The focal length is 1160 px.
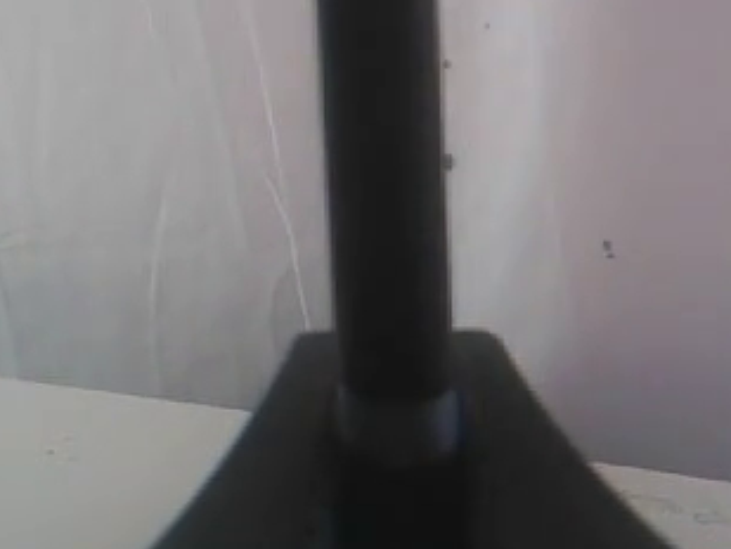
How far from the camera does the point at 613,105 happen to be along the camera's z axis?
2.226 feet

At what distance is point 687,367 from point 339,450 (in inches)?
25.30

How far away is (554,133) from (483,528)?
0.628 m

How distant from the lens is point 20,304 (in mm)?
1023

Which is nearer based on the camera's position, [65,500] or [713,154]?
[713,154]

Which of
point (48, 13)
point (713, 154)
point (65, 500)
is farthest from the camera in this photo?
point (48, 13)

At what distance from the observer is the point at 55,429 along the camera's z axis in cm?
80.3

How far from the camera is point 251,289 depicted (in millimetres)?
881

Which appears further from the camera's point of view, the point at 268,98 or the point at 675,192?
the point at 268,98

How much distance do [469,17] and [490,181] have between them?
4.13 inches

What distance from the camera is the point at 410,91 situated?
0.289ft

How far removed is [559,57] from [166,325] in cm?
41.1

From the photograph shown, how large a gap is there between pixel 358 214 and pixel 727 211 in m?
0.613

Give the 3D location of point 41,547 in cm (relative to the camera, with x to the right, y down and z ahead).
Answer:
(-17.6, 14.6, 66.5)

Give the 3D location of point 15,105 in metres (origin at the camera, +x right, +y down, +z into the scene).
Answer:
(-0.283, -0.137, 0.938)

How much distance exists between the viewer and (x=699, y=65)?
646 millimetres

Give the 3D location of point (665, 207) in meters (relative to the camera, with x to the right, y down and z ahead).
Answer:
(0.176, -0.040, 0.685)

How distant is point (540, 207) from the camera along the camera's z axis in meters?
0.725

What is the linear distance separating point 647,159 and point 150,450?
35.5 cm

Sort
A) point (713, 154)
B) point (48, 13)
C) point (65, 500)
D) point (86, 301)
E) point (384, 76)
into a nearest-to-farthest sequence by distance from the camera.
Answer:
point (384, 76) → point (713, 154) → point (65, 500) → point (48, 13) → point (86, 301)

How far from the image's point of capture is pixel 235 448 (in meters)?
0.099

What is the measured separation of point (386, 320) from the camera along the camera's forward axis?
95 millimetres

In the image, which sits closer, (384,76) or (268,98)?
(384,76)
